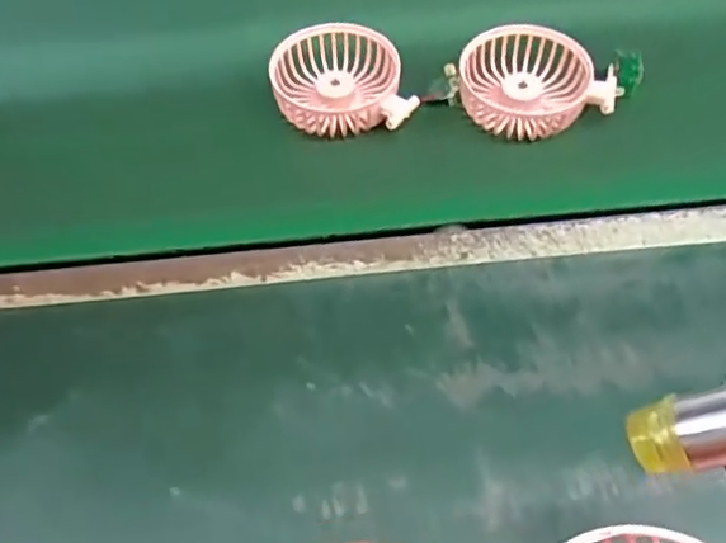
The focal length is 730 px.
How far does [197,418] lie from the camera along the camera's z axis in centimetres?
38.5

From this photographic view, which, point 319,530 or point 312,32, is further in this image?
point 312,32

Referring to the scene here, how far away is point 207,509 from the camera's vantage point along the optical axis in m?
0.36

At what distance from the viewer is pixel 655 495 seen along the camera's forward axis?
0.35 meters

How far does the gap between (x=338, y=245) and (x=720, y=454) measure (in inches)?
10.29

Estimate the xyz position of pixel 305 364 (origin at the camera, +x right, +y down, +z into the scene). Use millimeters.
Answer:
(-32, 51, 398)

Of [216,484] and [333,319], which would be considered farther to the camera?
[333,319]

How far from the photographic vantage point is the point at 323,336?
0.41m

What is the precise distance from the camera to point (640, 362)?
393 millimetres

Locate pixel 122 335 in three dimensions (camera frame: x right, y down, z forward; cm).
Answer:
(-13.6, 3.6, 41.2)

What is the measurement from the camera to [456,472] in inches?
14.31

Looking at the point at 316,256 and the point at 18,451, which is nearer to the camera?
the point at 18,451

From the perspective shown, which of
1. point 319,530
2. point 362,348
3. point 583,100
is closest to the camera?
point 319,530

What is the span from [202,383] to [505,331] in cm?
17.0

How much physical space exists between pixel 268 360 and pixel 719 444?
240mm

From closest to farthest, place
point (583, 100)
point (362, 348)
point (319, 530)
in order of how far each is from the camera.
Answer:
1. point (319, 530)
2. point (362, 348)
3. point (583, 100)

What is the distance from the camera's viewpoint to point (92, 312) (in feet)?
1.38

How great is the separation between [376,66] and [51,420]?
315mm

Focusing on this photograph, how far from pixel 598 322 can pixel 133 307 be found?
0.27m

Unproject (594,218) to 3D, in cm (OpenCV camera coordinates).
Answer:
(14.5, -3.3, 45.4)

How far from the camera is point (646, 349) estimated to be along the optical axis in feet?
1.30

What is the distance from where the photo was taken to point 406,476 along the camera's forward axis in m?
0.36
